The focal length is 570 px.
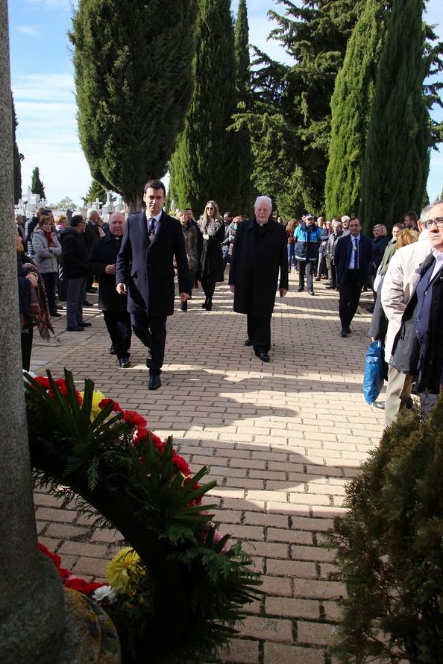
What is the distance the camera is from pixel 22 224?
12.9 meters

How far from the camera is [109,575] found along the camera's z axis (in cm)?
239

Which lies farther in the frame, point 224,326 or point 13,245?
point 224,326

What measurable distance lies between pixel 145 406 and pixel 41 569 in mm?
3718

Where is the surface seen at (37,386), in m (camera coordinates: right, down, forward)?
(-0.68, 0.20, 2.08)

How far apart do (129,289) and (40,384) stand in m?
4.08

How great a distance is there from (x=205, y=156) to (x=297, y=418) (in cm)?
2108

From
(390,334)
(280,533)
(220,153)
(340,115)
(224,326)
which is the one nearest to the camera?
(280,533)

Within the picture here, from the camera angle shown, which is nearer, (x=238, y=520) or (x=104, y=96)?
(x=238, y=520)

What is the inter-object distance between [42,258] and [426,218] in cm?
704

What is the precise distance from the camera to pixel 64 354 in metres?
7.77

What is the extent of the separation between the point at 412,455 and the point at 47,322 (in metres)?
5.21

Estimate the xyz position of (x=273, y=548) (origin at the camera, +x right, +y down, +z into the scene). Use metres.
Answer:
(0.29, 1.20, 3.16)

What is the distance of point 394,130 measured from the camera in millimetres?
15387

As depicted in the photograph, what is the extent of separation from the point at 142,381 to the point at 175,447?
2.09m

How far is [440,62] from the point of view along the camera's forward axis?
99.2ft

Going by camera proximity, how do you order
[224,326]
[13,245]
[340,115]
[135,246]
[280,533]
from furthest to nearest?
[340,115] → [224,326] → [135,246] → [280,533] → [13,245]

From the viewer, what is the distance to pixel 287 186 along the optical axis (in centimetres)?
3278

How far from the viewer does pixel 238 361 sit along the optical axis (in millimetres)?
7512

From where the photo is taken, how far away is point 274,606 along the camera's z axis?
268 cm

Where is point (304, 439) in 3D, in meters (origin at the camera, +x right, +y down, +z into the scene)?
(0.71, 0.91, 4.82)

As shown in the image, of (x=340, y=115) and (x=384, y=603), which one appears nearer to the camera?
(x=384, y=603)

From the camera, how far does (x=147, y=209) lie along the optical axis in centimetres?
608
